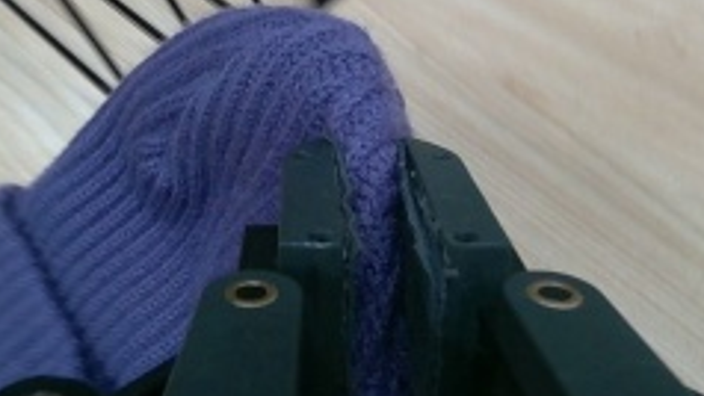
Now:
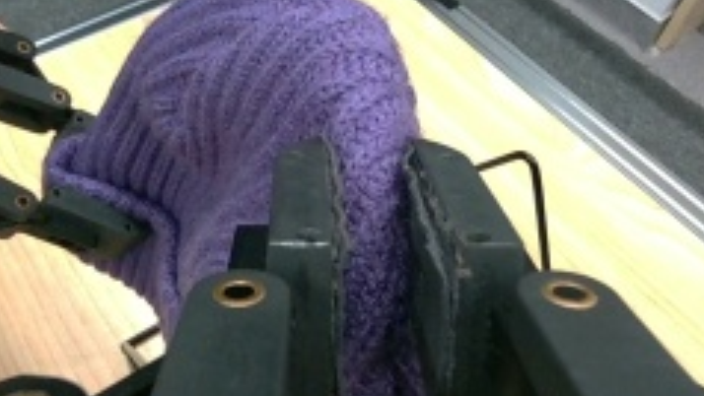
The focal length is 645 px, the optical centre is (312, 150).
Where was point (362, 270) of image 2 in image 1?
moved
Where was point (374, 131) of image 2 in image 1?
moved
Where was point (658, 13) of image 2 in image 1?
out of view
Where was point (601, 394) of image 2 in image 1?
on the gripper
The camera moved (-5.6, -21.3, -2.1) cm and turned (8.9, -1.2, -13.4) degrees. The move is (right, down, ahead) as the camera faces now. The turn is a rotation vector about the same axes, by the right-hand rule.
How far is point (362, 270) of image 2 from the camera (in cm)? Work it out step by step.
Same point in image 1: it moved, so can't triangulate
Depth ≈ 9.5 cm
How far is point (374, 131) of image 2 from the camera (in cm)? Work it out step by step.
Same point in image 1: it moved, so can't triangulate
Depth ≈ 11.2 cm
